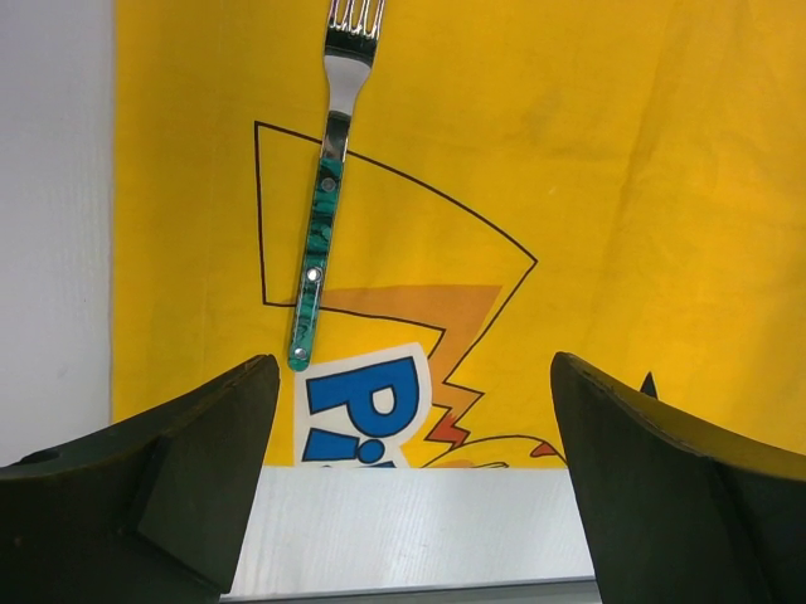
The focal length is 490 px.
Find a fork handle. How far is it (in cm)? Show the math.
Pixel: (331, 169)
Endpoints: (296, 371), (332, 157)
Size in pixels = sqrt((332 - 296)^2 + (371 - 157)^2) = 217 px
Real size ≈ 11.5 cm
Distance from the camera = focal length * real size / size in pixels = 490 * 11.5 / 217 = 26.0 cm
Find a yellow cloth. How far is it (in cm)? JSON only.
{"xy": [617, 144], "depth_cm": 27.4}
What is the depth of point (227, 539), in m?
0.111
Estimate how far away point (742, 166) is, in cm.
29.7
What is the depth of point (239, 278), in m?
0.252
